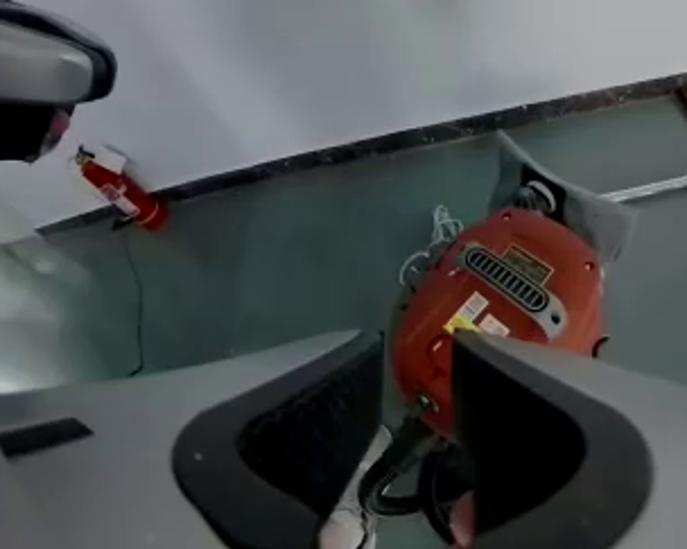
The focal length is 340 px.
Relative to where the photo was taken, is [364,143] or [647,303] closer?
[647,303]

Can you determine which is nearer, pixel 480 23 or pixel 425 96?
pixel 480 23

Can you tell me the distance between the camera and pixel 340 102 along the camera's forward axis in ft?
3.126

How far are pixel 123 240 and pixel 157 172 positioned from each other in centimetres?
38.4

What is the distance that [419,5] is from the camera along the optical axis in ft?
2.127

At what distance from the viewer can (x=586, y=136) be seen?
82.0cm

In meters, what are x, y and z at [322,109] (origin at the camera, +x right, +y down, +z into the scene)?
(-0.083, -0.501, 0.985)

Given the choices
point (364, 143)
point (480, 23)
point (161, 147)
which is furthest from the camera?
point (161, 147)

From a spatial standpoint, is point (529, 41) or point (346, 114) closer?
point (529, 41)

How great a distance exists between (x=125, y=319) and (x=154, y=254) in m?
0.276

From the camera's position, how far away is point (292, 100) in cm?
96.3

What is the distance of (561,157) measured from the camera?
0.840 metres

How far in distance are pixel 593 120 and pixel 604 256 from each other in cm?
71.6

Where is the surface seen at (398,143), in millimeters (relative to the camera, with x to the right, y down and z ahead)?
(176, -429, 1064)

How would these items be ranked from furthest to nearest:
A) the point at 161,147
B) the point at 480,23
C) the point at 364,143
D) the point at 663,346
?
the point at 161,147 > the point at 364,143 > the point at 480,23 > the point at 663,346

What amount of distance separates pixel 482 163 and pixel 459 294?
70.9 centimetres

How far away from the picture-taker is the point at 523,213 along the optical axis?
0.392m

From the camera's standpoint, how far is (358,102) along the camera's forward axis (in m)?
0.945

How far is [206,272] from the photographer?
1213 millimetres

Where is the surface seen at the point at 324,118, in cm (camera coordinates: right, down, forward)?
(-7.6, -48.4, 101.5)

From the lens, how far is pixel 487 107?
2.947 ft

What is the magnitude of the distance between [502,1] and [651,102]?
67.6cm

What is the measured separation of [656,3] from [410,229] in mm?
987
